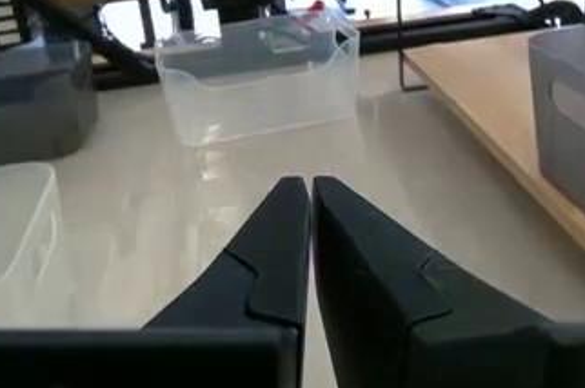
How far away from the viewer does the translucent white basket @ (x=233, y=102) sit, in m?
0.576
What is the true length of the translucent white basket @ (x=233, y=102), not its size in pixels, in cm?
18.9
